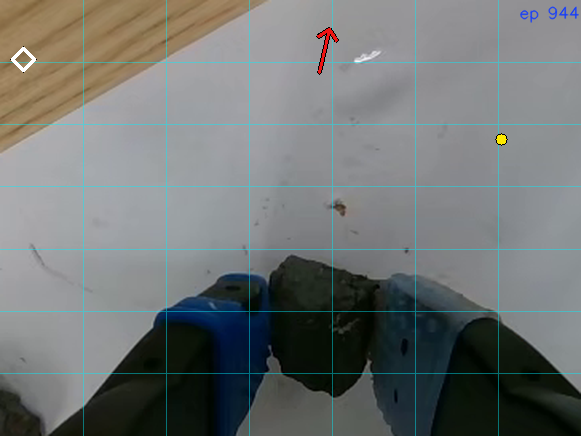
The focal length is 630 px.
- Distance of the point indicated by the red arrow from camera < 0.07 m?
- no
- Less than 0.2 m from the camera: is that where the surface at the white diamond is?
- yes
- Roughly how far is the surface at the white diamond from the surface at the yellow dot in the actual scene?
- ~0.088 m
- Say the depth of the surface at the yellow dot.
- ~0.120 m
